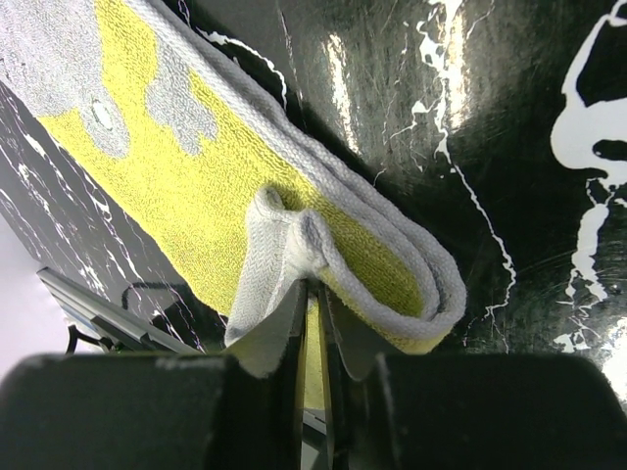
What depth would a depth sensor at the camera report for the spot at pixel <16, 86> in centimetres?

Roughly 21.2 cm.

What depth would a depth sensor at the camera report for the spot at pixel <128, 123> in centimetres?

Roughly 16.6 cm.

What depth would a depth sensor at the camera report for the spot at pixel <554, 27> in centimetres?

Roughly 7.1 cm.

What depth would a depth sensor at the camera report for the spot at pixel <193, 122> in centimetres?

Roughly 13.8 cm.

